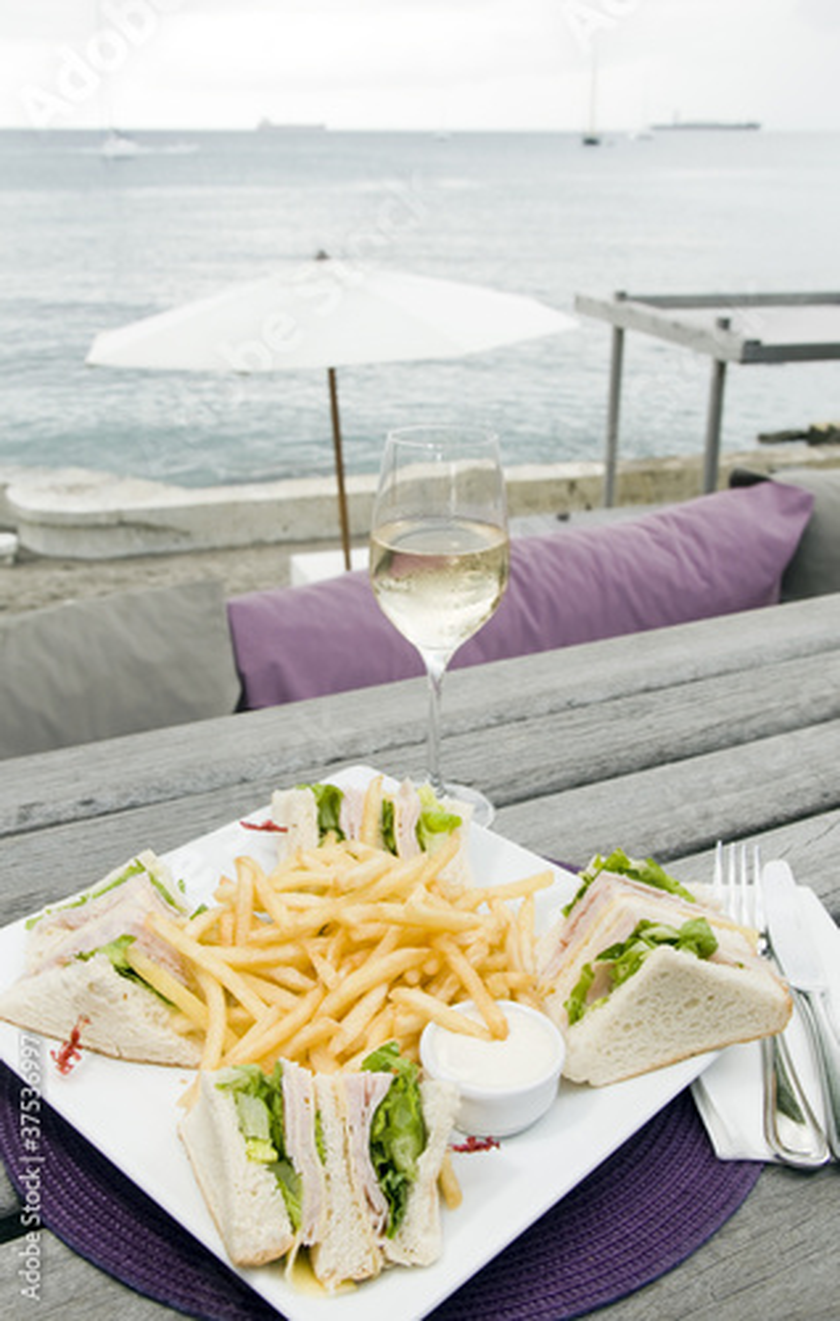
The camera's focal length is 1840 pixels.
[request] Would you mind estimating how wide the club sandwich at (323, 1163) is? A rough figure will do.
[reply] ~4 inches
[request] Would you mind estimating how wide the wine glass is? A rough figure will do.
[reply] ~3 inches
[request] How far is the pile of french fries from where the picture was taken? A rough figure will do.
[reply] ~34 inches
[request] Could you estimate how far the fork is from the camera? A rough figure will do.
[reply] ~34 inches
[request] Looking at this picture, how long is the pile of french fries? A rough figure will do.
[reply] ~7 inches
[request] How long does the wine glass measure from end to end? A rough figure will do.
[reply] ~8 inches
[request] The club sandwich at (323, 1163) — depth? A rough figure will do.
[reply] ~30 inches
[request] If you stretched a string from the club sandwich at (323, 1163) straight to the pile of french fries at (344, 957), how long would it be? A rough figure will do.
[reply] ~5 inches
